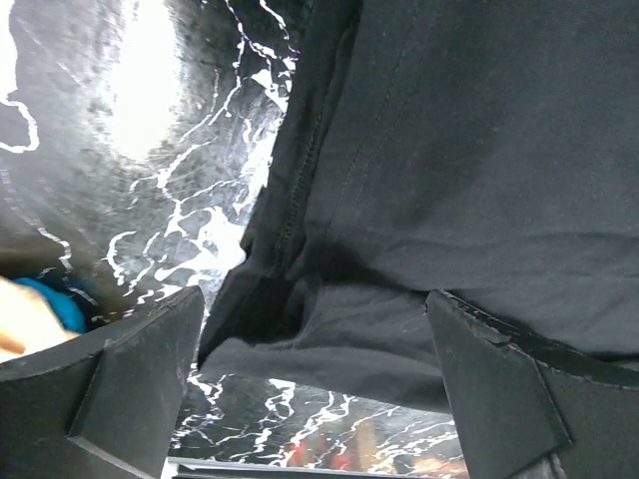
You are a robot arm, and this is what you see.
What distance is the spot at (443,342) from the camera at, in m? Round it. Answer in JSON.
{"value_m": 0.13}
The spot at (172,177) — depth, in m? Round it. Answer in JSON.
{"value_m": 0.16}
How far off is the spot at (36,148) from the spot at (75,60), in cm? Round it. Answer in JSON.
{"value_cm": 4}
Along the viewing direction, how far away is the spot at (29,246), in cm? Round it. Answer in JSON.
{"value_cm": 18}
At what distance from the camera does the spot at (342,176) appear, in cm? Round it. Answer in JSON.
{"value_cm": 16}
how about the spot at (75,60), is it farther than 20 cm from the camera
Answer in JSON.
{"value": false}
